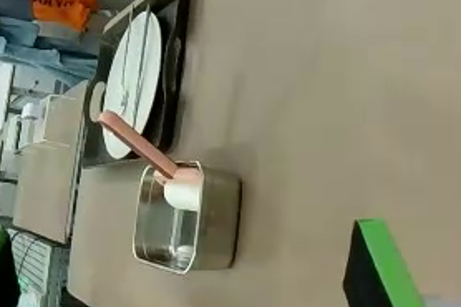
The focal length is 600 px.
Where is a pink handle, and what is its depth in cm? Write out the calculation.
Location: (110, 120)
Opposite edges: (102, 113), (175, 175)
Size in the image = √((175 - 102)² + (175 - 113)²) = 96 px
Physical size ≈ 11.0 cm
Depth = focal length · physical size / size in the image = 600 · 11.0 / 96 = 68.8 cm
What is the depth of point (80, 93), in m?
2.181
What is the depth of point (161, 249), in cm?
77.4
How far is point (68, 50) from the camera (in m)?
3.657
